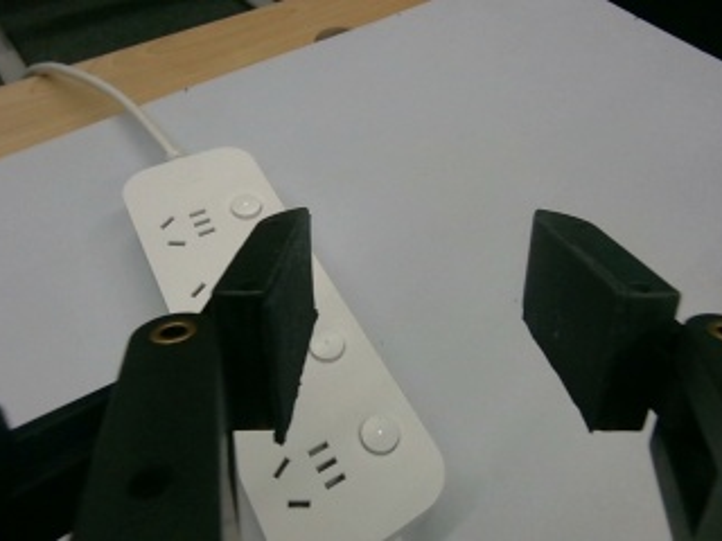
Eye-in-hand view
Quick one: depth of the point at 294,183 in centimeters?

30.0

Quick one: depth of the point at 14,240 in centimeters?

26.4

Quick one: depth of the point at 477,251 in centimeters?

27.8

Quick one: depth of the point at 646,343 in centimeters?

7.6

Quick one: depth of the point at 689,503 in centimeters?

6.5

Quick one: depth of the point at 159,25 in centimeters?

158.3

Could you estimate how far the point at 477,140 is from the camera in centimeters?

33.4

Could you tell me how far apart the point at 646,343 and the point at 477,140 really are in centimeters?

27.9

